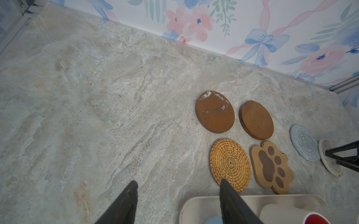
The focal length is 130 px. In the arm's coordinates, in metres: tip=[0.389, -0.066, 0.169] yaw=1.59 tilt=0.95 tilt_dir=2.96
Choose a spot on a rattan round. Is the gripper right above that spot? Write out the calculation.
Rattan round: pixel (230, 164)
Spot straight below the gripper: (152, 184)
Offset right in the picture ≈ 0.171 m
Offset up in the picture ≈ 0.036 m
Picture right, in the arm's axes = (cos(yaw), sin(yaw)) = (cos(1.59), sin(1.59)) = (-0.019, 1.000)
Picture up, in the arm's axes = (-sin(yaw), cos(yaw)) = (-1.000, -0.019)
Move = offset right × picture right + offset up × picture up = 0.171 × (-0.019, 1.000) + 0.036 × (-1.000, -0.019) = (-0.039, 0.170) m
Target = tip + move = (0.389, -0.066) + (-0.039, 0.170) = (0.350, 0.104) m
Length of the move = √((-0.039)² + 0.170²) = 0.174 m
Lined up (within 0.02 m)? 0.174 ≥ 0.02, so no
